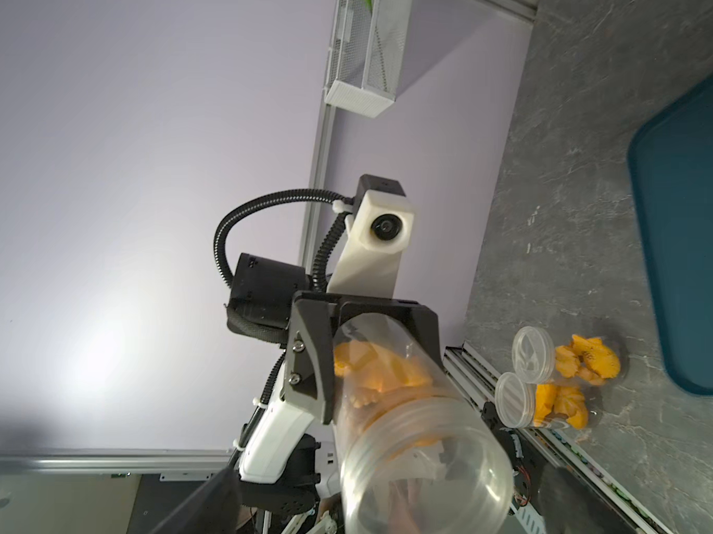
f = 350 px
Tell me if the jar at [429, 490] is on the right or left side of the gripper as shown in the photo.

right

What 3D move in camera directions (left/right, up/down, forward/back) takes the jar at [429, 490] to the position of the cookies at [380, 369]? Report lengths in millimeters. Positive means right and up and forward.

-19, 31, 44

